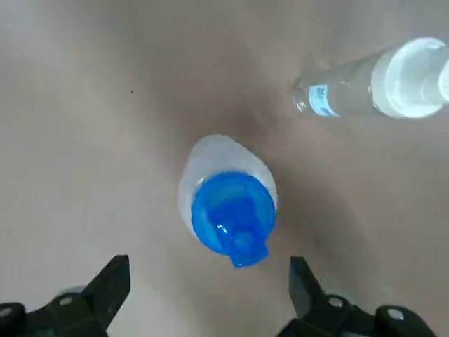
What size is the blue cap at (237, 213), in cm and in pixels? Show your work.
Physical span ≈ 6.1 cm
Endpoints: (212, 250), (260, 183)
Apparent span = √((260 − 212)² + (250 − 183)²) = 82 px
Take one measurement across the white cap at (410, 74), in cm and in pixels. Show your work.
Physical span ≈ 5.6 cm
Endpoints: (410, 42), (410, 117)
Apparent span = 117 − 42 = 75 px
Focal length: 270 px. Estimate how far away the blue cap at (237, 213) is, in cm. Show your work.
Distance from the camera = focal length × physical span / apparent span = 270 × 6.1 / 82 = 20.1 cm
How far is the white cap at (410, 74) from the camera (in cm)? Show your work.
Distance from the camera = focal length × physical span / apparent span = 270 × 5.6 / 75 = 20.2 cm
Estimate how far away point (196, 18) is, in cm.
38.8
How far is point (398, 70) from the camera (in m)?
0.205
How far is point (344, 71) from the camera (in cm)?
27.7
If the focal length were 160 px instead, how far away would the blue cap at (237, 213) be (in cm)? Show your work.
Distance from the camera = focal length × physical span / apparent span = 160 × 6.1 / 82 = 11.9 cm
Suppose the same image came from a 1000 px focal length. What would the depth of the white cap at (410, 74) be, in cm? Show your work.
Distance from the camera = focal length × physical span / apparent span = 1000 × 5.6 / 75 = 74.7 cm
